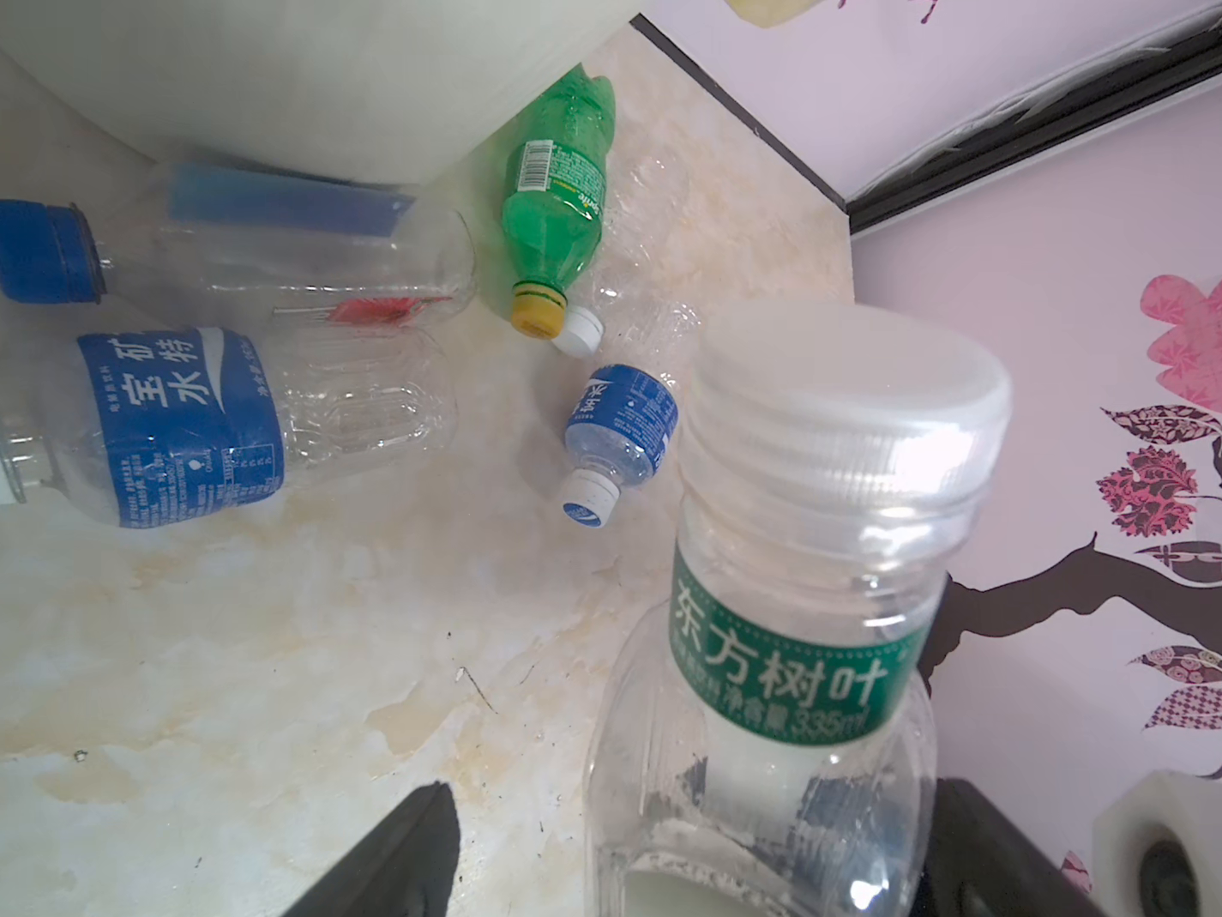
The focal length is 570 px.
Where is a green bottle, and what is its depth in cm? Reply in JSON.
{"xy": [558, 204], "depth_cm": 32.9}
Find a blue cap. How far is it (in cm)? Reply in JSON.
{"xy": [40, 253], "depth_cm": 18.8}
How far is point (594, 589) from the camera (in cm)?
38.9
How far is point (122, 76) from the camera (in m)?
0.202
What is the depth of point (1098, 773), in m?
0.606
